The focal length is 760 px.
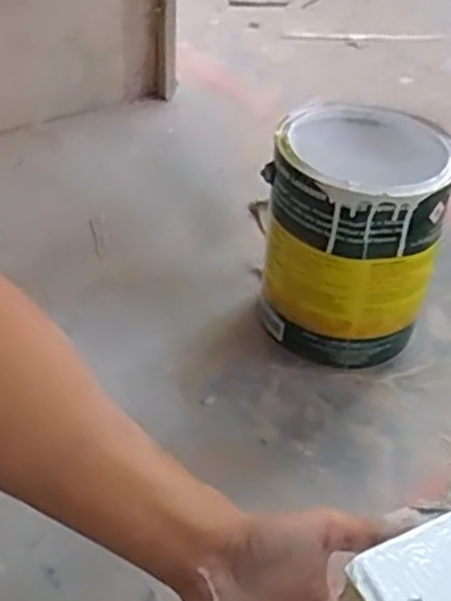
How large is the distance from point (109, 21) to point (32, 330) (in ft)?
2.345

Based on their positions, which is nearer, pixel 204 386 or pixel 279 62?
pixel 204 386

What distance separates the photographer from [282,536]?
0.423m

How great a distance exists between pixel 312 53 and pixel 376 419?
834 mm

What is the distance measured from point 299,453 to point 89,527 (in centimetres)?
26.4

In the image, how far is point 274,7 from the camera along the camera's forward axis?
56.60 inches

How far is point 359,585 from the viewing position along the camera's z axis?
31.3 centimetres

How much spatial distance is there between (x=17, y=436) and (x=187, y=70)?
89.1 centimetres

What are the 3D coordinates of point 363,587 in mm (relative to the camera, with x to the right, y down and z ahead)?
(58, 120, 312)

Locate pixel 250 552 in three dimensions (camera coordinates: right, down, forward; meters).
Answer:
(0.014, 0.141, 0.424)

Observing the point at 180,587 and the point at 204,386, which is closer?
the point at 180,587

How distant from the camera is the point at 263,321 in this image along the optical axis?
30.63 inches

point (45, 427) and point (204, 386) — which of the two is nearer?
point (45, 427)

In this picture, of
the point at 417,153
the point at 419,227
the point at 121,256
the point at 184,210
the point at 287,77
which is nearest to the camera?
the point at 419,227

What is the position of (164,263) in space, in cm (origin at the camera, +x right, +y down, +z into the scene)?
(-6.6, -4.1, 84.5)

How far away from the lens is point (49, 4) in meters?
0.940

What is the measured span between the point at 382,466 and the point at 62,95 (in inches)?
26.45

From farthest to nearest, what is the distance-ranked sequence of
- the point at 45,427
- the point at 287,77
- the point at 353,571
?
the point at 287,77, the point at 45,427, the point at 353,571

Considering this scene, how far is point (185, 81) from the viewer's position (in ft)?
3.830

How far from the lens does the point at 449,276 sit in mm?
843

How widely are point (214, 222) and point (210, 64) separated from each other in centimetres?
42.0

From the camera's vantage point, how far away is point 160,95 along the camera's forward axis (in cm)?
113.6

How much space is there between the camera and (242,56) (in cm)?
125.8
